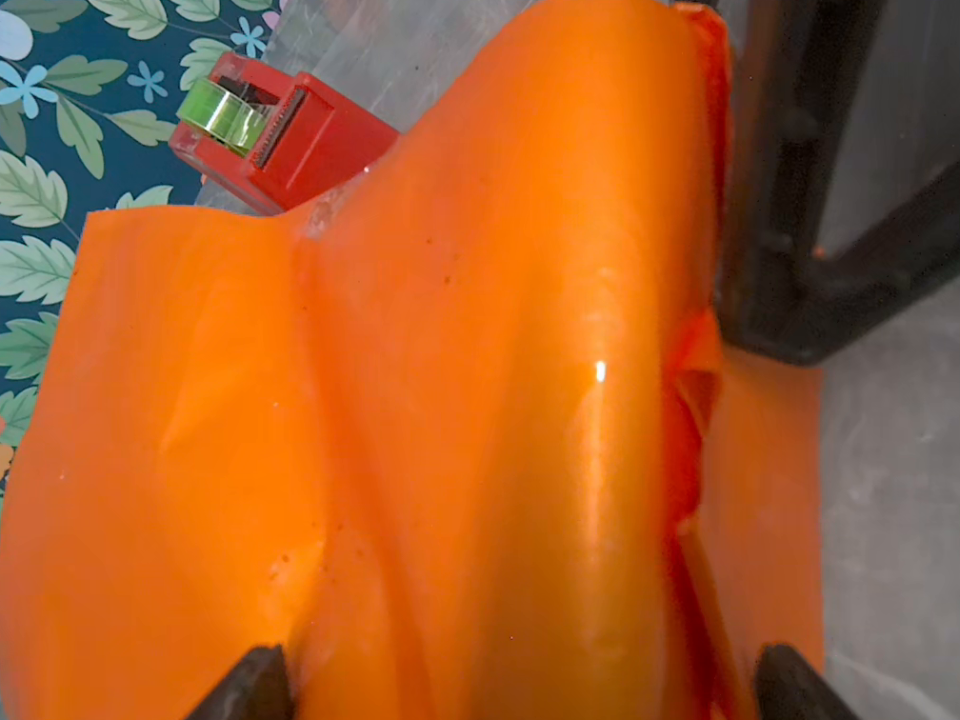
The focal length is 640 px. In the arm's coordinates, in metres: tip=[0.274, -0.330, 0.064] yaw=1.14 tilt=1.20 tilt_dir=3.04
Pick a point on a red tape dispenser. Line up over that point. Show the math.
Red tape dispenser: at (273, 136)
Where the gripper would land: (520, 689)
Error right in the picture: about -0.101 m
Error up in the picture: about 0.177 m
Picture right, in the arm's axes = (cos(yaw), sin(yaw)) = (cos(1.14), sin(1.14)) = (0.418, 0.909)
Picture up, in the arm's axes = (-sin(yaw), cos(yaw)) = (-0.909, 0.418)
Move = error right * picture right + error up * picture up = -0.101 * (0.418, 0.909) + 0.177 * (-0.909, 0.418) = (-0.203, -0.018) m
Goal = tip + move = (0.274, -0.330) + (-0.203, -0.018) = (0.071, -0.348) m
Distance to move = sqrt((-0.203)^2 + (-0.018)^2) = 0.204 m
Lined up before the move (within 0.02 m)? 0.204 >= 0.02, so no
